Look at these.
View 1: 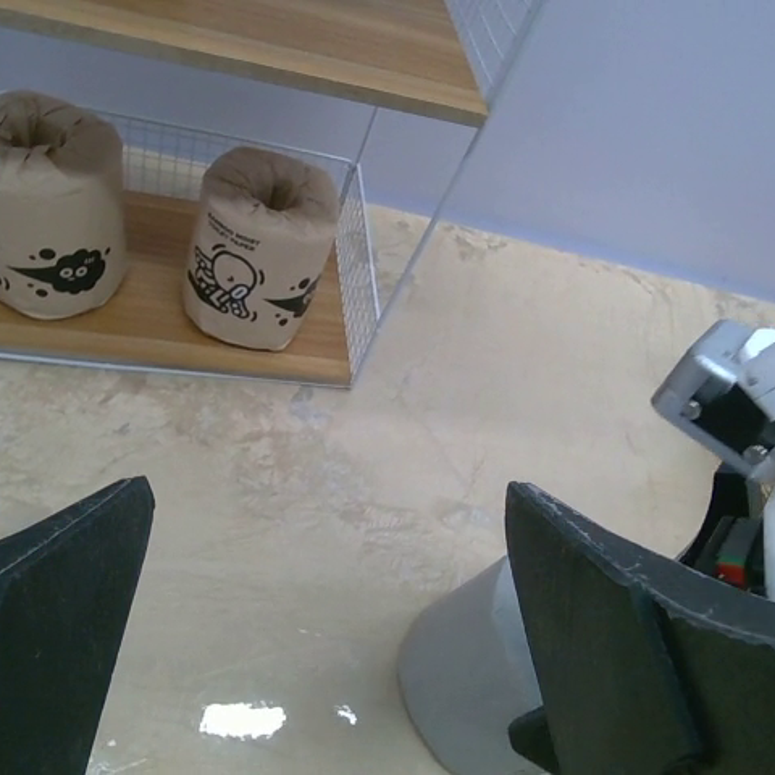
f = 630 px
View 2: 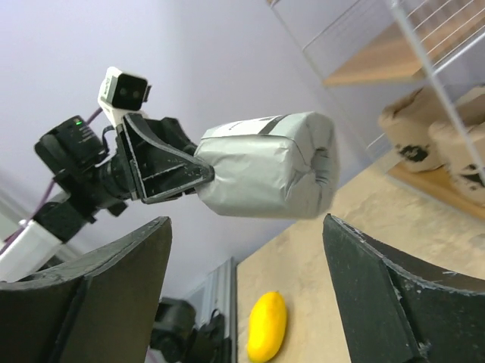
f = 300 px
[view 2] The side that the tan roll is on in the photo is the right.
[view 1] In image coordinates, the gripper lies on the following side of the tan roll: right.
